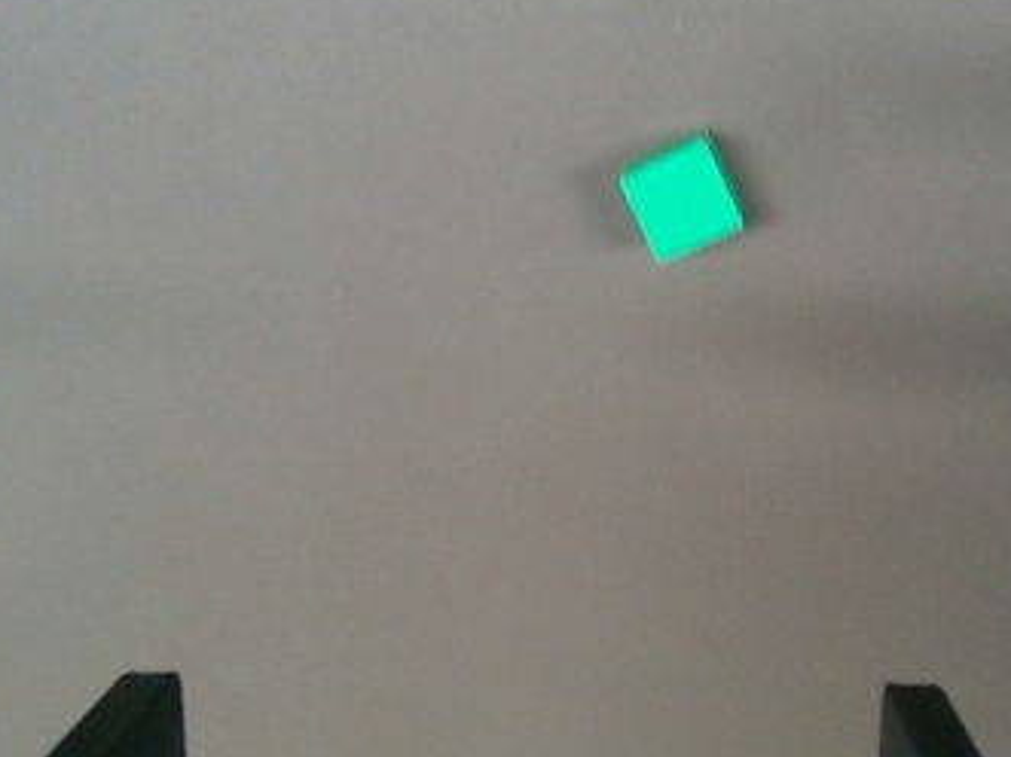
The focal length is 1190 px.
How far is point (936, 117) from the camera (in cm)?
44.2
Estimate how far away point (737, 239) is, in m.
0.463
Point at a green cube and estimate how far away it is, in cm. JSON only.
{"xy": [682, 196], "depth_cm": 44.6}
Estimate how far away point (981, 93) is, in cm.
43.8
